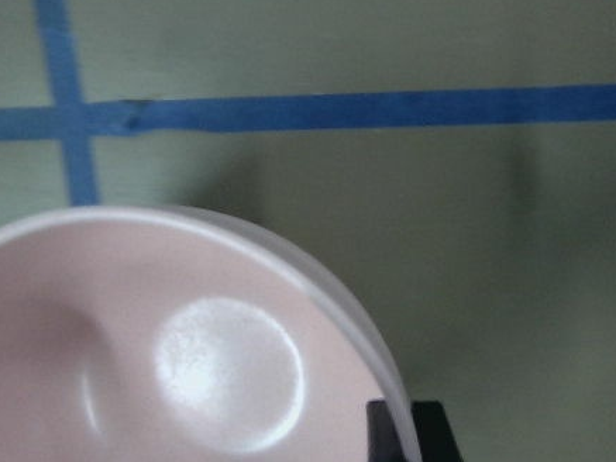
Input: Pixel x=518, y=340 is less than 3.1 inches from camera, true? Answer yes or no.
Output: No.
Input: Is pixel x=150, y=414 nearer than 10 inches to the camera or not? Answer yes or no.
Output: Yes.
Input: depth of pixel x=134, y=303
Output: 7.1 inches.
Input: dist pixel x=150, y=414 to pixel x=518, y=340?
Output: 4.3 inches.
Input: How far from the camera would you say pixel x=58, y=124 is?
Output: 7.9 inches.
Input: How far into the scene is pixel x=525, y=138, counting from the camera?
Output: 7.0 inches.
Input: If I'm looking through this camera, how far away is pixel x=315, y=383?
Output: 7.1 inches.
